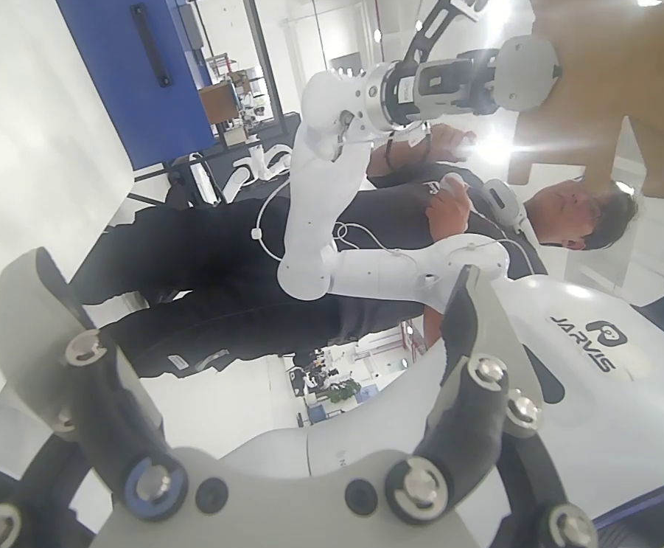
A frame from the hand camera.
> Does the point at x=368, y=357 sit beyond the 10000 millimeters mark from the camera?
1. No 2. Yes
1
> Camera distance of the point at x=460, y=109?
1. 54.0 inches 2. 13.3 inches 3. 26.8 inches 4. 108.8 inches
2
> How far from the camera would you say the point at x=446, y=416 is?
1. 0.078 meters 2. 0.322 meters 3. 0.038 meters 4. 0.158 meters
1
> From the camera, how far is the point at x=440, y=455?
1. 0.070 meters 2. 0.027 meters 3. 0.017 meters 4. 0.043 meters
1
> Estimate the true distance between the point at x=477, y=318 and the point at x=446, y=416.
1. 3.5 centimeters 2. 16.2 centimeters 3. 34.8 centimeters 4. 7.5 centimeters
1
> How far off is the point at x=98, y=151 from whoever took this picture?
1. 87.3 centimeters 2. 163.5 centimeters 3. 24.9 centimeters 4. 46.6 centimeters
4
